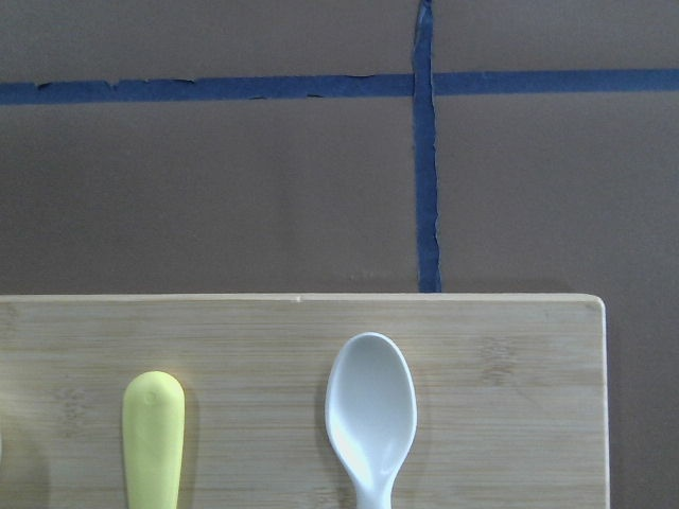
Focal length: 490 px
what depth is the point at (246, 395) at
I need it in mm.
I'd say 190 mm.
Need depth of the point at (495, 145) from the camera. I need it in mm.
That's 210 mm.
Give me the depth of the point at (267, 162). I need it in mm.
Around 211 mm.
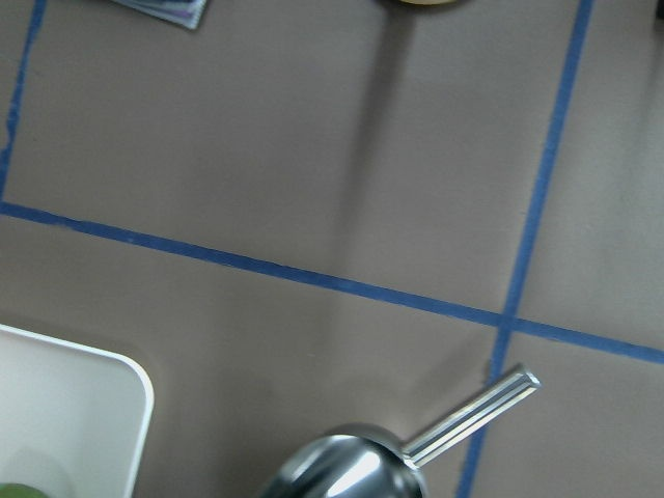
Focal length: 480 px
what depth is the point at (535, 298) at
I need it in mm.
I'd say 350 mm.
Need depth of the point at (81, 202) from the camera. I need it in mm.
That's 371 mm.
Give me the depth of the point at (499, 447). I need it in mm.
Around 354 mm.
